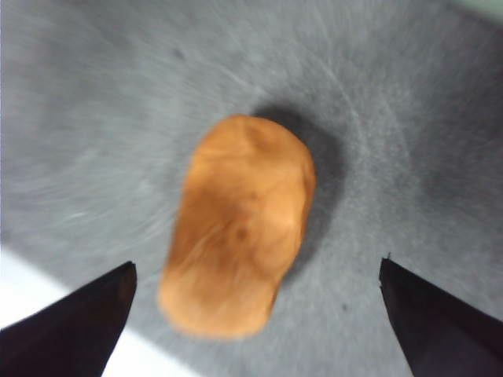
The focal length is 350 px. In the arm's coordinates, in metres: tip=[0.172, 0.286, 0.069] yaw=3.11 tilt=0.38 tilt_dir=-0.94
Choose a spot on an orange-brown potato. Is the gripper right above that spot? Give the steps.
Orange-brown potato: at (250, 180)
Going straight down, the gripper lands at: (261, 271)
Offset right in the picture ≈ -0.005 m
Offset up in the picture ≈ 0.032 m
Picture right, in the arm's axes = (cos(yaw), sin(yaw)) = (cos(3.11), sin(3.11)) = (-1.000, 0.032)
Picture up, in the arm's axes = (-sin(yaw), cos(yaw)) = (-0.032, -1.000)
Move = offset right × picture right + offset up × picture up = -0.005 × (-1.000, 0.032) + 0.032 × (-0.032, -1.000) = (0.004, -0.032) m
New position = tip + move = (0.172, 0.286) + (0.004, -0.032) = (0.176, 0.254) m
Distance to move = √(0.004² + (-0.032)²) = 0.032 m
Lined up (within 0.02 m)? 0.032 ≥ 0.02, so no
